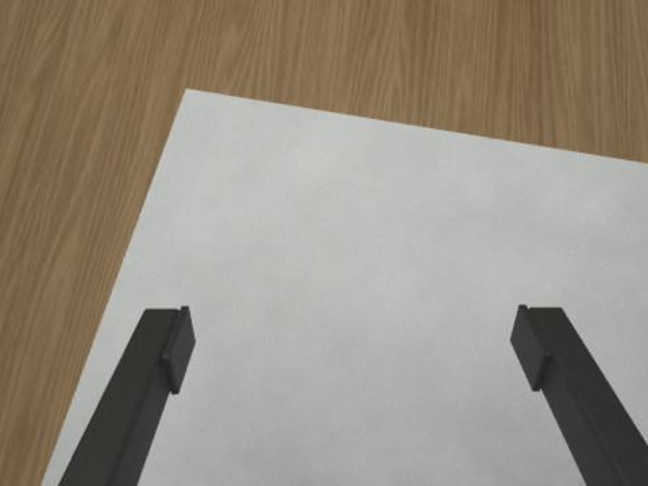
Which sits further from the lens, the surface at <116, 91> or the box located at <415, 303>?
A: the surface at <116, 91> B: the box located at <415, 303>
A
Give the depth of the surface at <263, 76> relative to the camera.
A: 0.754 m B: 0.337 m C: 0.504 m
B
Determine whether the surface at <22, 49> or the surface at <505, 388> is closer to the camera.
A: the surface at <505, 388> B: the surface at <22, 49>
A
which of the surface at <49, 253> and the surface at <415, 343> does the camera see from farther away
A: the surface at <49, 253> B: the surface at <415, 343>
A
What's the camera depth reading for the surface at <326, 436>?
A: 0.093 m B: 0.375 m C: 0.187 m
C
